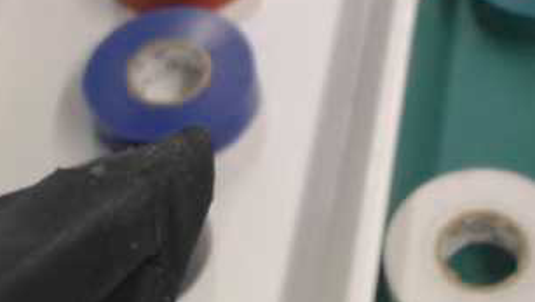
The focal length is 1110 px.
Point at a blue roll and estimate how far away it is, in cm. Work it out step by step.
Pixel: (171, 70)
Opposite edges: (87, 70), (257, 82)
Apparent size = sqrt((257 - 87)^2 + (82 - 70)^2) = 170 px
True size ≈ 7.5 cm
Distance = focal length * true size / apparent size = 1110 * 7.5 / 170 = 49.0 cm
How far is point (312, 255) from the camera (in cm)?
44.7
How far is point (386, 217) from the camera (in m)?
0.456
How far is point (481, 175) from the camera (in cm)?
44.6
